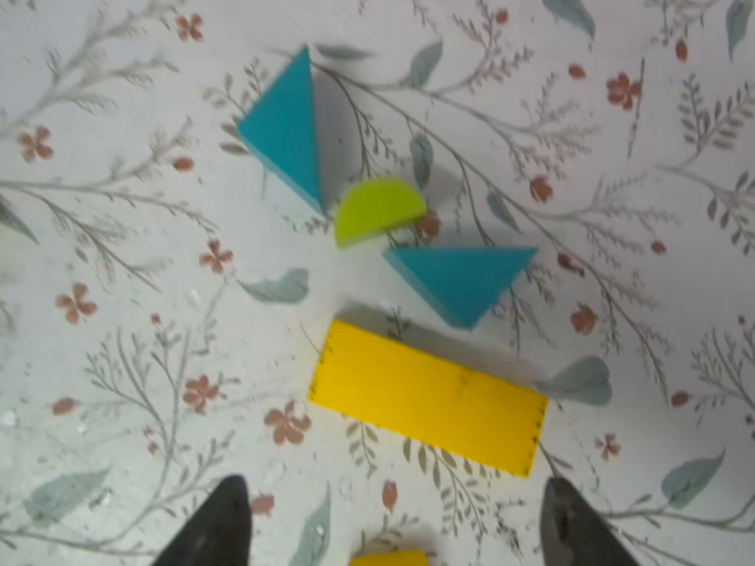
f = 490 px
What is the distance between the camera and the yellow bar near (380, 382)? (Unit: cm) Somewhere near 18.6 centimetres.
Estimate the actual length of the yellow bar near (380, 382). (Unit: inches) I'd guess 3.5 inches.
